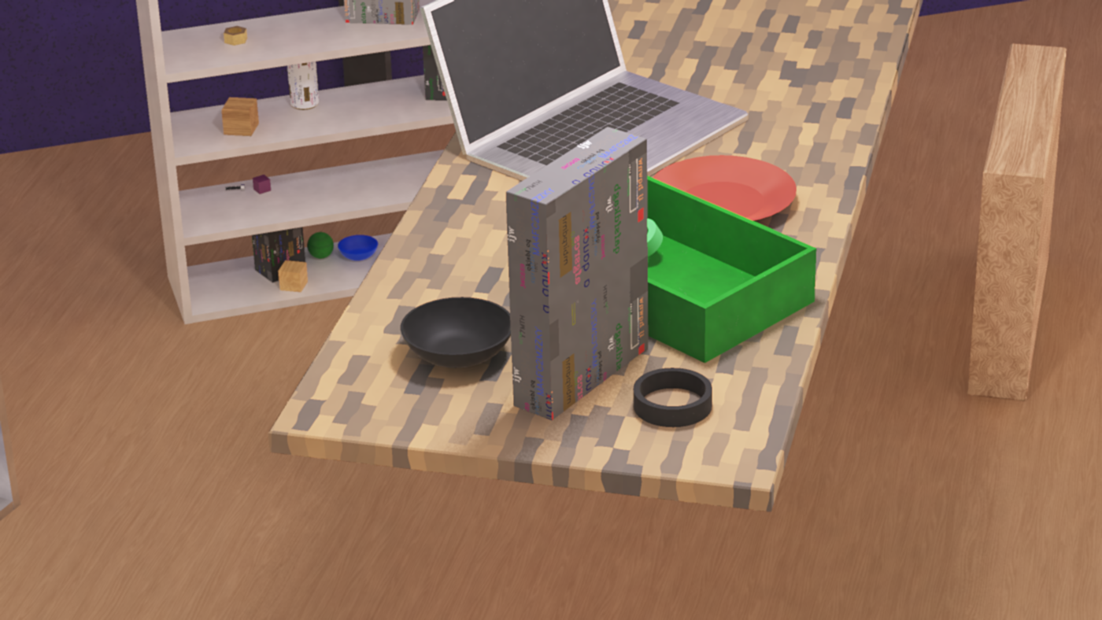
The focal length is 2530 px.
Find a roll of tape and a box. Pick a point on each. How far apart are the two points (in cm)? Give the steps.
Roll of tape: at (672, 412), depth: about 286.5 cm
Box: at (578, 271), depth: about 284.6 cm
Gap across the image: about 19.3 cm
Depth gap = 286.5 - 284.6 = 1.9 cm
Total distance = sqrt(gap across the image^2 + depth gap^2) = sqrt(19.3^2 + 1.9^2) = 19.4 cm
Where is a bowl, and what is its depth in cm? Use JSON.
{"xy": [456, 330], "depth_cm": 305.8}
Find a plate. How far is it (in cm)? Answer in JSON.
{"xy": [733, 183], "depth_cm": 338.1}
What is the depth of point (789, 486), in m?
4.252
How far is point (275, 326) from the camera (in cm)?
475.3
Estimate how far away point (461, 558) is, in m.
4.098
